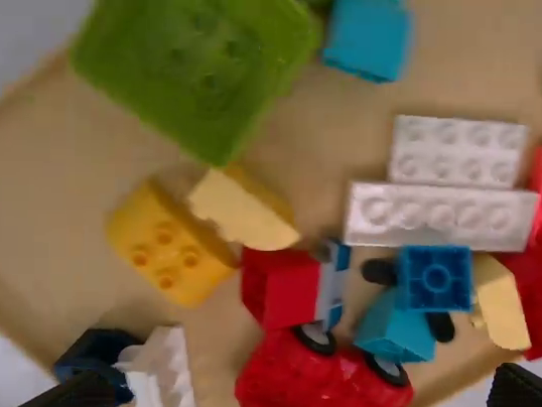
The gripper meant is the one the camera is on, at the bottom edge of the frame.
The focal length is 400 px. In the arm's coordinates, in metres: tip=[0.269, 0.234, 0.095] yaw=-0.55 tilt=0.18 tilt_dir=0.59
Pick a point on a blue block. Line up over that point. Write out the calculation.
Blue block: pixel (371, 30)
Going straight down, the gripper lands at: (285, 254)
Gap right in the image ≈ 0.033 m
Gap up in the image ≈ 0.097 m
Image right, in the arm's axes = (cos(yaw), sin(yaw)) = (cos(-0.55), sin(-0.55)) = (0.853, -0.523)
Image up, in the arm's axes = (-sin(yaw), cos(yaw)) = (0.523, 0.853)
Move = gap right × image right + gap up × image up = 0.033 × (0.853, -0.523) + 0.097 × (0.523, 0.853) = (0.079, 0.065) m
Goal = tip + move = (0.269, 0.234) + (0.079, 0.065) = (0.348, 0.299) m
Length of the move = √(0.079² + 0.065²) = 0.102 m
Lined up before moving (within 0.02 m)? 0.102 ≥ 0.02, so no
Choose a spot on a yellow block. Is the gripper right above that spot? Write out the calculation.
Yellow block: pixel (154, 234)
Going straight down, the gripper lands at: (285, 254)
Gap right in the image ≈ -0.063 m
Gap up in the image ≈ 0.012 m
Image right, in the arm's axes = (cos(yaw), sin(yaw)) = (cos(-0.55), sin(-0.55)) = (0.853, -0.523)
Image up, in the arm's axes = (-sin(yaw), cos(yaw)) = (0.523, 0.853)
Move = gap right × image right + gap up × image up = -0.063 × (0.853, -0.523) + 0.012 × (0.523, 0.853) = (-0.047, 0.043) m
Goal = tip + move = (0.269, 0.234) + (-0.047, 0.043) = (0.222, 0.277) m
Length of the move = √((-0.047)² + 0.043²) = 0.064 m
Lined up (within 0.02 m)? 0.064 ≥ 0.02, so no
